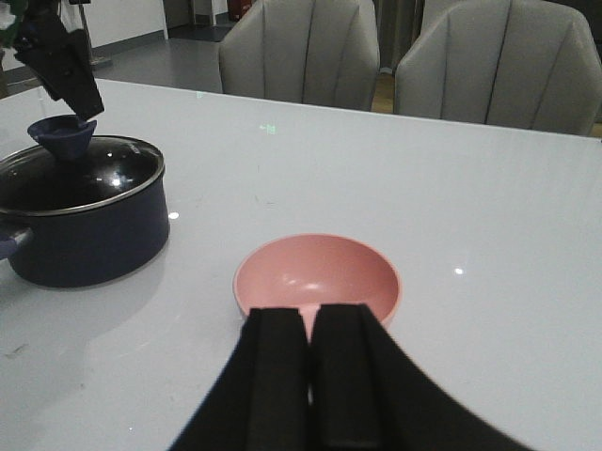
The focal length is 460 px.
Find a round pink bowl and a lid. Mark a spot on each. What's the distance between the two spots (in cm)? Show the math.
Round pink bowl: pixel (308, 272), depth ≈ 42.4 cm
Lid: pixel (40, 185), depth ≈ 42.8 cm
Offset across the image ≈ 25.8 cm
Depth offset = 42.8 - 42.4 = 0.4 cm
Straight-line distance = √(offset across the image² + depth offset²) = √(25.8² + 0.4²) = 25.8 cm
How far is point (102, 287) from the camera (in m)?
0.45
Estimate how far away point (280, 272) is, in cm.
40.8
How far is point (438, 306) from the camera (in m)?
0.43
